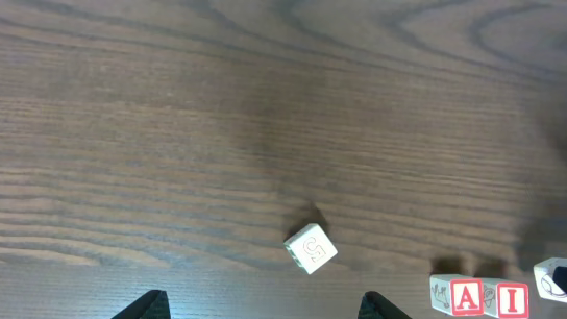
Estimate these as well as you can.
If the image were rotated 180 degrees in its own plane, which side of the block at pixel x=311, y=248 would the plain pale cube at pixel x=548, y=290 be on, left or right?

Left

Is the gripper's horizontal pixel coordinate smaller or larger than the block at pixel x=311, y=248's, when x is measured from the right edge of the camera image?

Larger

